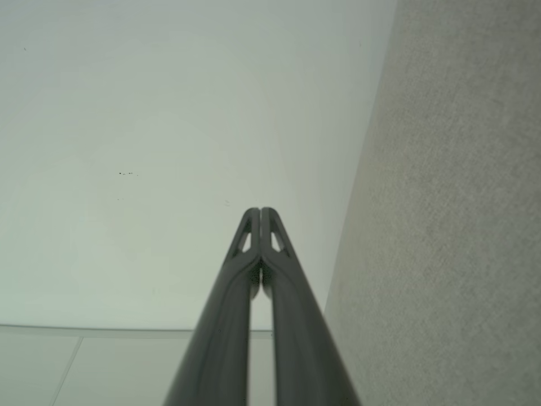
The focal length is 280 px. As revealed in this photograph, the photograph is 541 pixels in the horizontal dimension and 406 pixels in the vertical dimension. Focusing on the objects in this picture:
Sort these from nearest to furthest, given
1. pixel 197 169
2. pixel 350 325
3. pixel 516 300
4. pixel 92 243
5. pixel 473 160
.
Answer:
1. pixel 516 300
2. pixel 473 160
3. pixel 350 325
4. pixel 197 169
5. pixel 92 243

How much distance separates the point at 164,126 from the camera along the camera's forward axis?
54.5 centimetres

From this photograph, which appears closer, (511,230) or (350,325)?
(511,230)

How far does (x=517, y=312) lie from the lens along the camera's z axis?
5.74 inches

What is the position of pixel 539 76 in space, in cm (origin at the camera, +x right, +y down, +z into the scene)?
(13.0, -6.1, 13.1)

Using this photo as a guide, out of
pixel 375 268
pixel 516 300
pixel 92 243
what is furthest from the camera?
pixel 92 243

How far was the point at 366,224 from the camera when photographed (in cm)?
34.4

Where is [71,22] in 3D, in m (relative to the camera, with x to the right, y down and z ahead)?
(-0.353, -0.320, 0.452)

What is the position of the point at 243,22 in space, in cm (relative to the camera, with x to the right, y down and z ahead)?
(-4.7, -31.5, 46.7)

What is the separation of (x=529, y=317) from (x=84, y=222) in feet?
2.535

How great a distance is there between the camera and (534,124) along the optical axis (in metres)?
0.134

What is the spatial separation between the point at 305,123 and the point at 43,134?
1.786 ft

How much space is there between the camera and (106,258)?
70.2 centimetres

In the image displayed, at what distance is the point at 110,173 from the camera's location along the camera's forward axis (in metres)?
0.586

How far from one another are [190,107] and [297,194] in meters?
0.295

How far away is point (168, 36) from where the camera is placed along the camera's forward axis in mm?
475

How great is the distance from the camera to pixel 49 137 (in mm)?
539

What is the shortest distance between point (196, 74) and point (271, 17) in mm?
166

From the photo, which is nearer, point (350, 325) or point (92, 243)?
point (350, 325)

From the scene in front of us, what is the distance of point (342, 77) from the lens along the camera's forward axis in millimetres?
533

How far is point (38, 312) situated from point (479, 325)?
1.071m

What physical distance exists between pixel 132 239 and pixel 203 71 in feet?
1.451

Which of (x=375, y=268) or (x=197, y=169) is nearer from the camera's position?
(x=375, y=268)
